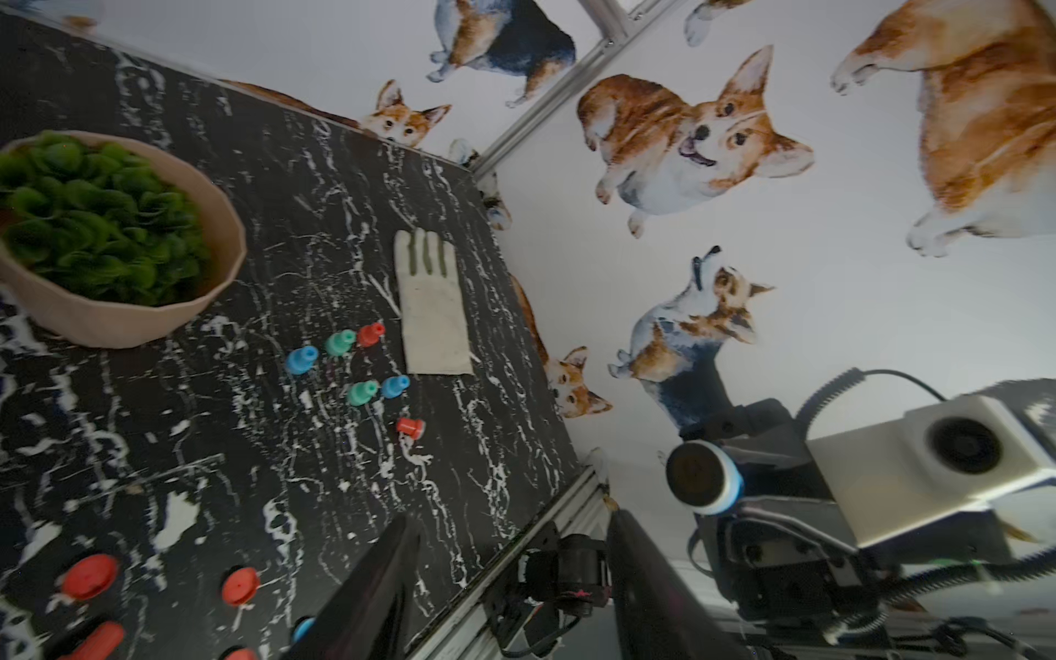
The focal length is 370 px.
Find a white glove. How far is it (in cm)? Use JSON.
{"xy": [430, 308], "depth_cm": 61.5}
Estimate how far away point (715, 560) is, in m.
0.19
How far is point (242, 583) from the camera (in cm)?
33.1
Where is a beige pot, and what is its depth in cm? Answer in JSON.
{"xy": [113, 326], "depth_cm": 27.1}
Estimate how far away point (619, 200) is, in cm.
74.8
